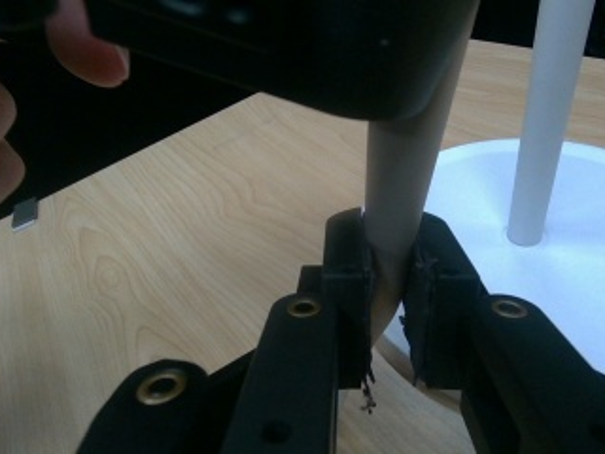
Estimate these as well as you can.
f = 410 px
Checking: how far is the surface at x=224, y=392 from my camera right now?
It's 0.066 m away.
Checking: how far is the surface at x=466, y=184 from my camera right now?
It's 0.273 m away.
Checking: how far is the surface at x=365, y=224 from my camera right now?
It's 0.088 m away.
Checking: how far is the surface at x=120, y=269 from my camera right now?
It's 0.317 m away.
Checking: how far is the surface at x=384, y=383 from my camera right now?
It's 0.196 m away.
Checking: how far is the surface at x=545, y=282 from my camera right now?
It's 0.200 m away.
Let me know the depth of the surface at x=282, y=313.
Approximately 0.074 m.
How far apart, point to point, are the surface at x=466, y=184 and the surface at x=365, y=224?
They're about 0.211 m apart.
